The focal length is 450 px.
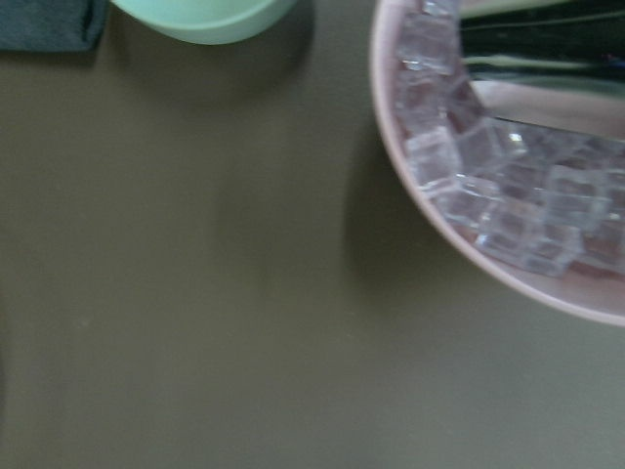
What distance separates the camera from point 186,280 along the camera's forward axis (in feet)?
0.929

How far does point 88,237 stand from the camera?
0.290 meters

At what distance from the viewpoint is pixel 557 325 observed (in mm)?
263

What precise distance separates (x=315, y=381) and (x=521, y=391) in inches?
4.71

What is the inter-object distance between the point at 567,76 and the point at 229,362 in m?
0.230

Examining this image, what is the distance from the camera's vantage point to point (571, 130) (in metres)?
0.193

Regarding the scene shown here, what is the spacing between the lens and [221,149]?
0.943 feet

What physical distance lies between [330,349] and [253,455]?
0.259 feet

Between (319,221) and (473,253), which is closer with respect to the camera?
(473,253)

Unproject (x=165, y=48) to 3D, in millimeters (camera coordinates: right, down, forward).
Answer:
(-97, -121, 296)

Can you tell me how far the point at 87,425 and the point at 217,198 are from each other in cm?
16.3

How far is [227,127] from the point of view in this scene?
0.946ft

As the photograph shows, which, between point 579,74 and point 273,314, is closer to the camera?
point 579,74

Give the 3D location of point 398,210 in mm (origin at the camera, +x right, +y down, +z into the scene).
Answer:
(52, -14, 274)

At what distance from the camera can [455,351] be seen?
266 millimetres

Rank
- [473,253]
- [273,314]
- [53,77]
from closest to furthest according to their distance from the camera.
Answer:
[473,253] → [273,314] → [53,77]

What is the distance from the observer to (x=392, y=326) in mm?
270

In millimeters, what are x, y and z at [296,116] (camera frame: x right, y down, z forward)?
(-11, -73, 284)

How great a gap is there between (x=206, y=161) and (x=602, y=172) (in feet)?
0.715

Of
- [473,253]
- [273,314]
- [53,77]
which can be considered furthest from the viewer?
[53,77]

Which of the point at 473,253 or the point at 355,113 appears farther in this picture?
the point at 355,113

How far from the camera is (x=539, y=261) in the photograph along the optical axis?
0.704 feet

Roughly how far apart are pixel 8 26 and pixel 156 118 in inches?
4.90
